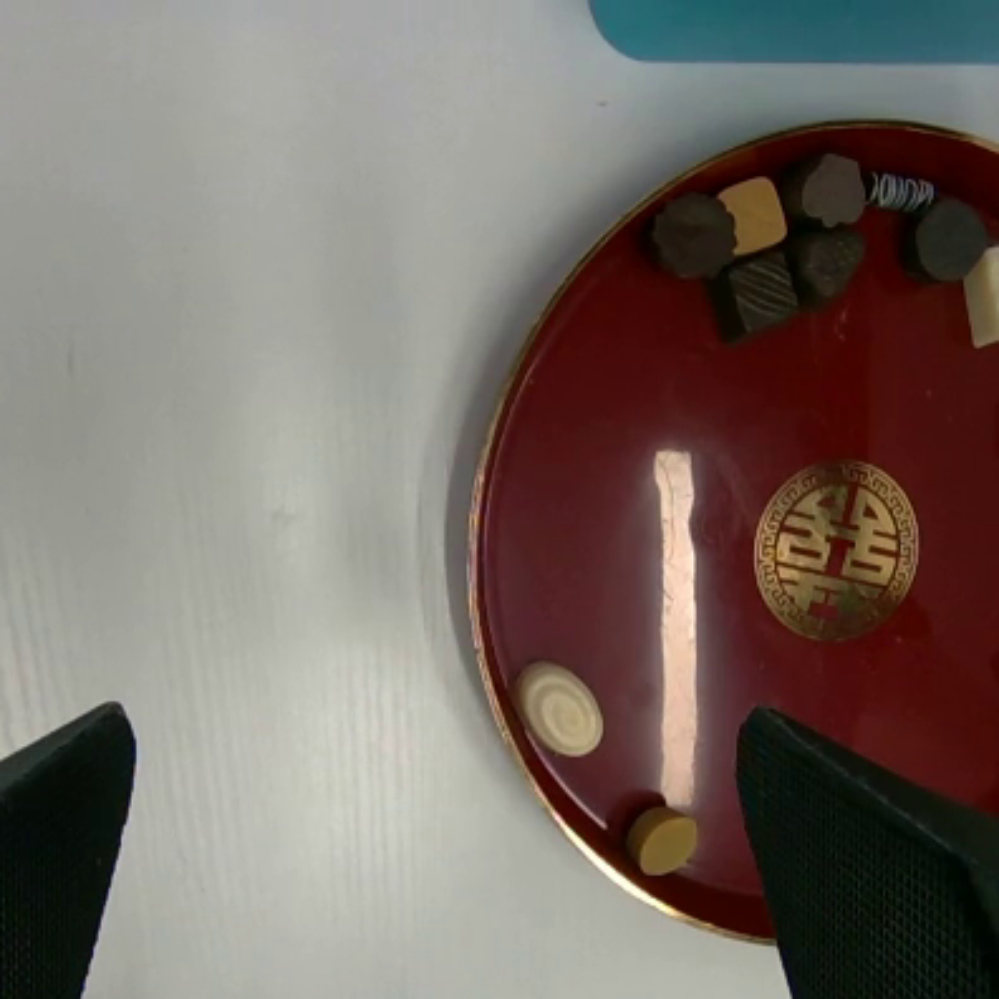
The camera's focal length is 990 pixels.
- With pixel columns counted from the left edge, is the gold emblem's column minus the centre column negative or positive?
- positive
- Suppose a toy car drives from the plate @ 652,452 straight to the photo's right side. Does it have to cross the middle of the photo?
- no
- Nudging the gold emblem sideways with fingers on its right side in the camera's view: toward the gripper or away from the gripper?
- toward the gripper
